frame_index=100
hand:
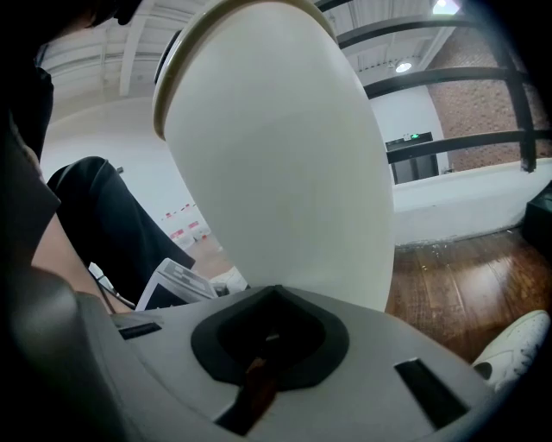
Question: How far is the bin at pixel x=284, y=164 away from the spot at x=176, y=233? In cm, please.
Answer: Approximately 220.6 cm

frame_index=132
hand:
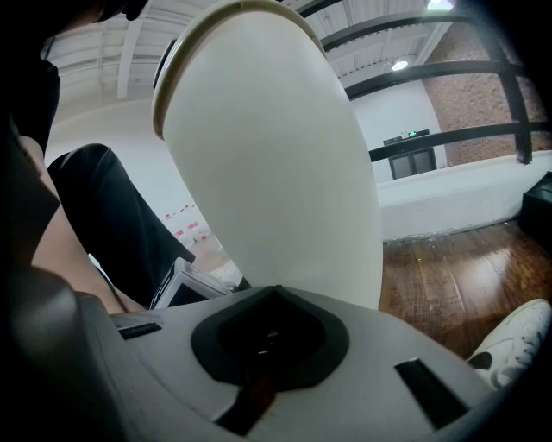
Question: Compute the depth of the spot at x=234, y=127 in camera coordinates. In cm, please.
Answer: Approximately 7.2 cm

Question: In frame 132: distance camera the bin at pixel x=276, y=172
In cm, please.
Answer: Approximately 8.2 cm

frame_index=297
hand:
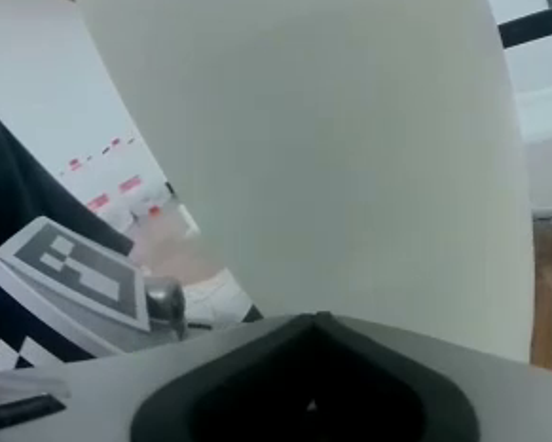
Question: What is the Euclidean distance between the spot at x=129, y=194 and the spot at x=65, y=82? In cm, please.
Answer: Approximately 100.3 cm

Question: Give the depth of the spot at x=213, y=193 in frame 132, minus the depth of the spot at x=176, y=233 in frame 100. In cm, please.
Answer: -160.9 cm

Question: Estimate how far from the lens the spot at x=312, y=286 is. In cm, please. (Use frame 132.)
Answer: Approximately 10.5 cm

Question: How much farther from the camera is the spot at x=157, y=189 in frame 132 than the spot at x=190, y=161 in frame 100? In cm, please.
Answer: 156.1 cm

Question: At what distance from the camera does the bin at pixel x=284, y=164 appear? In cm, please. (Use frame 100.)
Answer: Approximately 7.9 cm

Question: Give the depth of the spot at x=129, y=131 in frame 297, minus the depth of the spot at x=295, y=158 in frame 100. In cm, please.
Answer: 202.5 cm

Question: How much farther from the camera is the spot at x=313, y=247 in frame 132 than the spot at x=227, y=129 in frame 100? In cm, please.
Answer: 2.6 cm

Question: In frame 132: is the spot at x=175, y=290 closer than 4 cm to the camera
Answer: Nope

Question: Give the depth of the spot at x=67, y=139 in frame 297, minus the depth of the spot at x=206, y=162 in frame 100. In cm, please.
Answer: 174.5 cm

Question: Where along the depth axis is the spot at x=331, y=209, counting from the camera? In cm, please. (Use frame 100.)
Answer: Approximately 8.8 cm

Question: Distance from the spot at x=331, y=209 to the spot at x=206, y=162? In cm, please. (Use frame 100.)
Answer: Approximately 9.2 cm

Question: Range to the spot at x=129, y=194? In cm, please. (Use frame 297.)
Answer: Approximately 205.3 cm

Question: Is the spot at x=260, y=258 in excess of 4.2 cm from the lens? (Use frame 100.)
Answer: Yep

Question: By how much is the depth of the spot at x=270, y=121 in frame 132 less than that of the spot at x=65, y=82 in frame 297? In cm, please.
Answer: 172.5 cm

